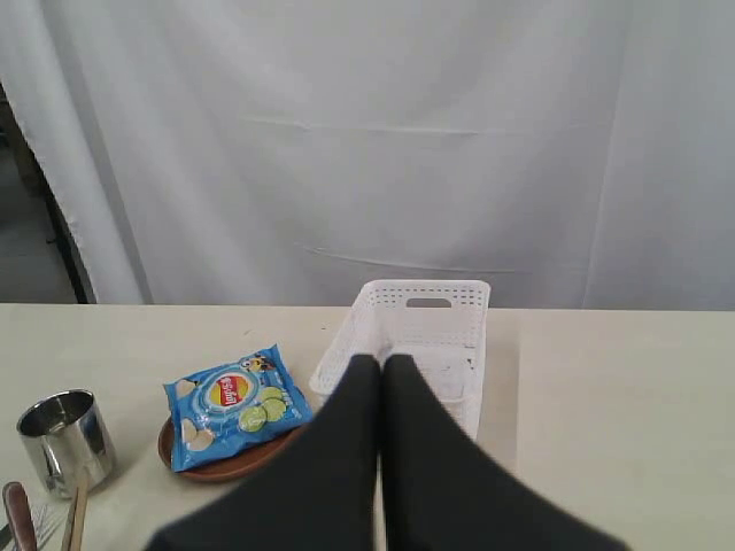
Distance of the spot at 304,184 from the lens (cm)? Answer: Approximately 114.3cm.
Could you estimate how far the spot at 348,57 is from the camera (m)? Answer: Looks like 1.014m.
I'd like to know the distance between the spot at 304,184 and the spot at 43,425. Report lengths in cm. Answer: Around 69.9cm.
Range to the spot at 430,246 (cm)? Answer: 113.7cm from the camera.
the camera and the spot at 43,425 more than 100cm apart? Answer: No.
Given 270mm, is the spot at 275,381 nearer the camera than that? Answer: No.
